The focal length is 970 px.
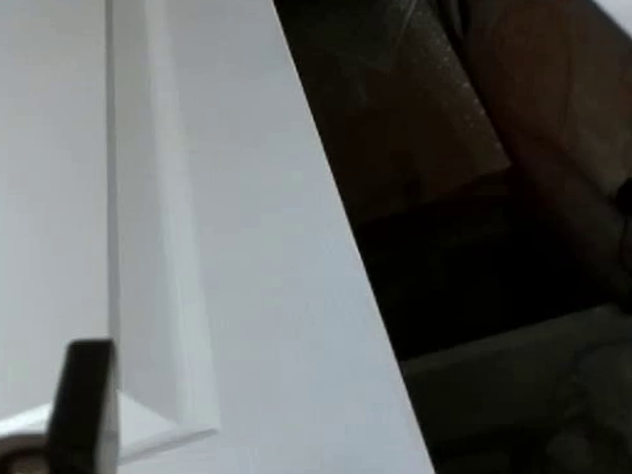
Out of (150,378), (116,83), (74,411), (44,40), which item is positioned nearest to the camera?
(74,411)

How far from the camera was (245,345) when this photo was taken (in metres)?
0.386

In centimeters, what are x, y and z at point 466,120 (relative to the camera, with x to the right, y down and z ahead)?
(14.2, -11.1, 95.8)

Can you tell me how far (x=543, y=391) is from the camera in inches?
34.67

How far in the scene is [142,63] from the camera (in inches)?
24.41

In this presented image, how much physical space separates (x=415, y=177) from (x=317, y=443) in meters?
0.613

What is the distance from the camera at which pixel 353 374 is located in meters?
0.355

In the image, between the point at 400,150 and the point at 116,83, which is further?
the point at 400,150

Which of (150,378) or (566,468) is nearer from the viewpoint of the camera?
(150,378)

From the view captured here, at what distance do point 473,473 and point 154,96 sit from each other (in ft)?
1.750

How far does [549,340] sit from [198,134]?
440 millimetres

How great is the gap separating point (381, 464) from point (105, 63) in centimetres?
40.5

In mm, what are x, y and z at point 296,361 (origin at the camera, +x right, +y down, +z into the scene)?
(-8, 48, 370)

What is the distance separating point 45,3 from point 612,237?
0.490m

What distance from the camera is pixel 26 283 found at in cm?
46.8

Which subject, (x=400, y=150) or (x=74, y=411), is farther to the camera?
(x=400, y=150)

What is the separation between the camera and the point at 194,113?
547mm

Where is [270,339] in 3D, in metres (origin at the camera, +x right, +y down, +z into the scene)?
(-0.019, 0.041, 0.383)

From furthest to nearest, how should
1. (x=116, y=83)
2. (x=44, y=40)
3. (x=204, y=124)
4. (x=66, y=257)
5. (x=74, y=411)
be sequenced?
(x=44, y=40)
(x=116, y=83)
(x=204, y=124)
(x=66, y=257)
(x=74, y=411)

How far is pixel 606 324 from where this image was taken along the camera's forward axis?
841mm

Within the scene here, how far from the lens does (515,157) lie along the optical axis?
0.919 metres

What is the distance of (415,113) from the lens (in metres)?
0.982

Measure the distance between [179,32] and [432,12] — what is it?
495mm
